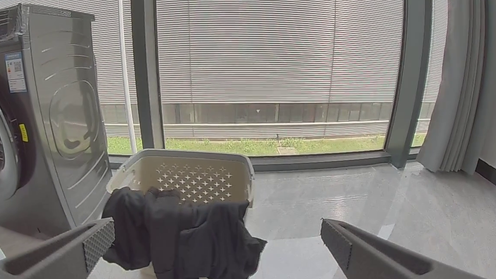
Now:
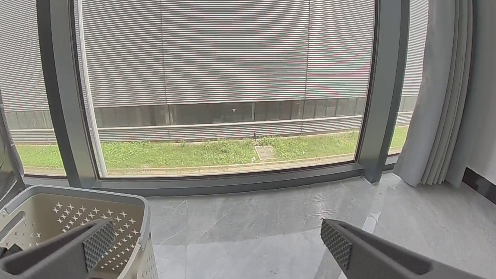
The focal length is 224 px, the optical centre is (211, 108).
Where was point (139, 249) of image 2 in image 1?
[255, 183]
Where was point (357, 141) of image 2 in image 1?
[385, 135]
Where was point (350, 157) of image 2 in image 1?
[379, 147]
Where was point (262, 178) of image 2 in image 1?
[306, 159]
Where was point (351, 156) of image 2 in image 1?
[380, 147]
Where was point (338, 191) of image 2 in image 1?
[370, 174]
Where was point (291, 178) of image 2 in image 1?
[331, 160]
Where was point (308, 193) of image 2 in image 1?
[345, 173]
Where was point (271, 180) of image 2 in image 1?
[314, 161]
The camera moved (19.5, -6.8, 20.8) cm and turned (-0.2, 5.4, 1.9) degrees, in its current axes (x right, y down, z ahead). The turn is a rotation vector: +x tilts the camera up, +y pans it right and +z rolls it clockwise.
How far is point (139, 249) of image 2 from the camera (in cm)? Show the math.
Same point in image 1: (255, 183)
Lens distortion: too large to triangulate
Depth by eye ≈ 35.3 cm
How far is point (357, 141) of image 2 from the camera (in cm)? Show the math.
Same point in image 1: (385, 135)
Lens distortion: too large to triangulate
Depth by eye ≈ 111.9 cm
